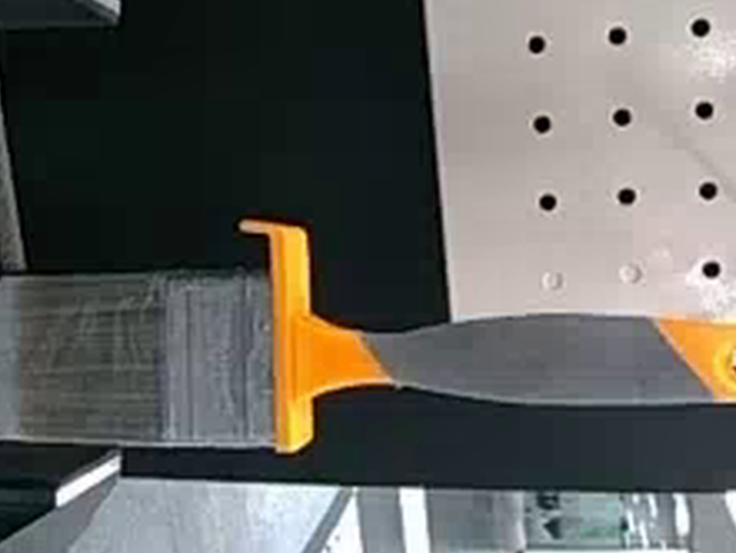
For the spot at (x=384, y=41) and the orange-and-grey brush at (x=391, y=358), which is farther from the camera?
spot at (x=384, y=41)
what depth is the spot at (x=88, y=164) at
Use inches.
14.7
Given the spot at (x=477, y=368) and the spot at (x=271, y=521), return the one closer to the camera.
spot at (x=477, y=368)
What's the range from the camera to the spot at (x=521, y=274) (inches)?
10.7
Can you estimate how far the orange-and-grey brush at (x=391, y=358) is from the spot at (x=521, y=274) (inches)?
3.6
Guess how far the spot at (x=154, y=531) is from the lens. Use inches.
61.4
